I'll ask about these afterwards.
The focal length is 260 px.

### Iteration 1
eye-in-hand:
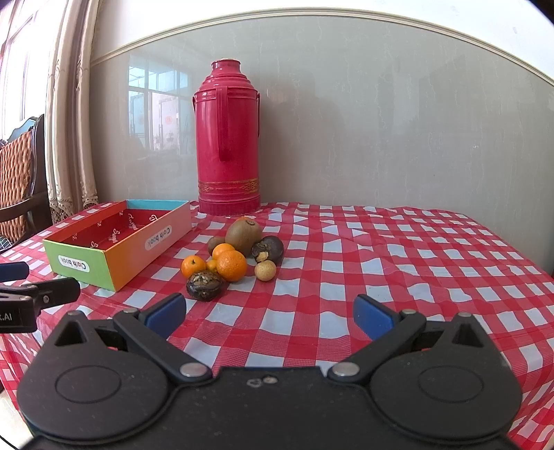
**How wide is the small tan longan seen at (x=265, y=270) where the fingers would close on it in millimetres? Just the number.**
27


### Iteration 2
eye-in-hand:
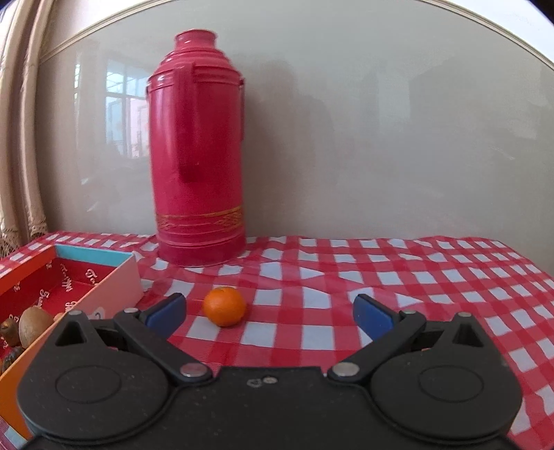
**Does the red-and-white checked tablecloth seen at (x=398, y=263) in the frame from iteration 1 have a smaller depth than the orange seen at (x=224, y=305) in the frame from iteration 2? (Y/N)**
N

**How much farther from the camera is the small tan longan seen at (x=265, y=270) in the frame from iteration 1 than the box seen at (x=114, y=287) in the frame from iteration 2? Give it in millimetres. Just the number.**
81

